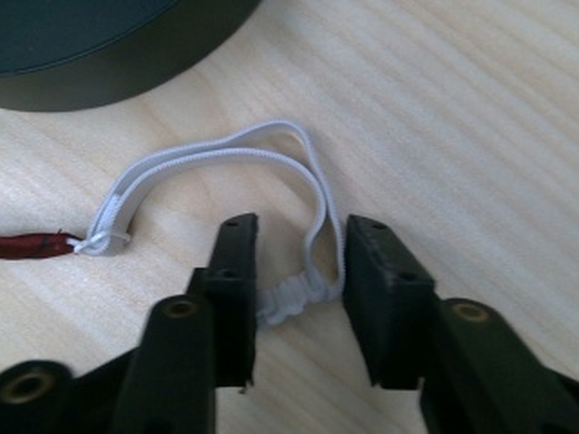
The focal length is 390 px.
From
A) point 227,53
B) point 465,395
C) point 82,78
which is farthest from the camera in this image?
point 227,53

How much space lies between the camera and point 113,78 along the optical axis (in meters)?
0.097

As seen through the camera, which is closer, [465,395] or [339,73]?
[465,395]

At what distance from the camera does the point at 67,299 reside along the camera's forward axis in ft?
0.363

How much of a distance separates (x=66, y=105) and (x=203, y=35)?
0.043 m

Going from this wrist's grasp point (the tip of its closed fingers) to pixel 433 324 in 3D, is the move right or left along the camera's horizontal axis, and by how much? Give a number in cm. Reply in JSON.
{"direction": "right", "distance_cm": 2.4}

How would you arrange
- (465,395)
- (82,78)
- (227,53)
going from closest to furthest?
(465,395) → (82,78) → (227,53)

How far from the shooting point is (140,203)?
111 mm

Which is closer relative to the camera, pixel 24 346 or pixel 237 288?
pixel 237 288

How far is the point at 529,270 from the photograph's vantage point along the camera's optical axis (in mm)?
116

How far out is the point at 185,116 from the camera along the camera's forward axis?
4.42 inches

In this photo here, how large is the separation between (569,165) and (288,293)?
0.287ft

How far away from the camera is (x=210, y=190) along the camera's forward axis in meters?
0.113

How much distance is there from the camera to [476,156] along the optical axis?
11.6 centimetres

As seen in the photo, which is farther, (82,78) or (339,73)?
(339,73)

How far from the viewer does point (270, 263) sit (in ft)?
0.372

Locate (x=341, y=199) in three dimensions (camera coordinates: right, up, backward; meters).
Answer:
(0.014, 0.005, -0.114)

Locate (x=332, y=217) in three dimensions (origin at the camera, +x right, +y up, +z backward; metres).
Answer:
(0.012, 0.000, -0.112)

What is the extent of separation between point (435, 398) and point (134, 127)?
100 millimetres

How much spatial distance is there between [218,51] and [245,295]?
0.252 ft

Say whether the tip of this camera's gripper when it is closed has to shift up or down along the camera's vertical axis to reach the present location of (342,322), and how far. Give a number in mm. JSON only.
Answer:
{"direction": "down", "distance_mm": 24}

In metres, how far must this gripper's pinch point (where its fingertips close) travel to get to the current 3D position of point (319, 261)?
0.010

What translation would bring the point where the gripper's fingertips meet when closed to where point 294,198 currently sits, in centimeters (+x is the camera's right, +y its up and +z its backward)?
(0.0, 1.2, -0.1)

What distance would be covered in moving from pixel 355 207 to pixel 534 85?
0.062m

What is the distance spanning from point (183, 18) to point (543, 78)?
10.1 centimetres

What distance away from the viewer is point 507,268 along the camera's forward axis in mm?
116

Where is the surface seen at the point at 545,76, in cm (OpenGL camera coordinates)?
(7.3, 4.0, -11.7)
